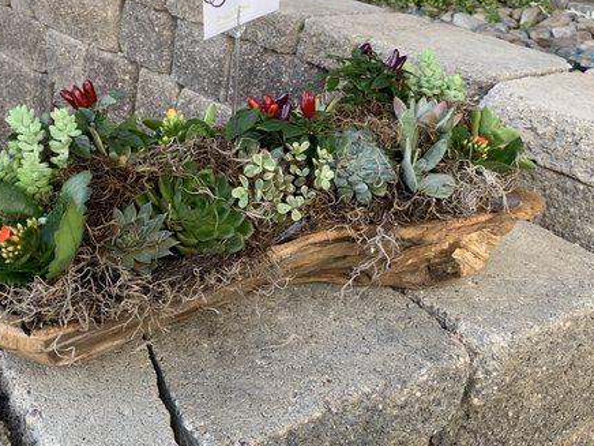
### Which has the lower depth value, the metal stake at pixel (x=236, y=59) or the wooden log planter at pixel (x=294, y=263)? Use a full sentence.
The nearer to the camera, of the metal stake at pixel (x=236, y=59) and the wooden log planter at pixel (x=294, y=263), is the wooden log planter.

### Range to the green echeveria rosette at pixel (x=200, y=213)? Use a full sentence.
The distance between the lens and the green echeveria rosette at pixel (x=200, y=213) is 103.3 centimetres.

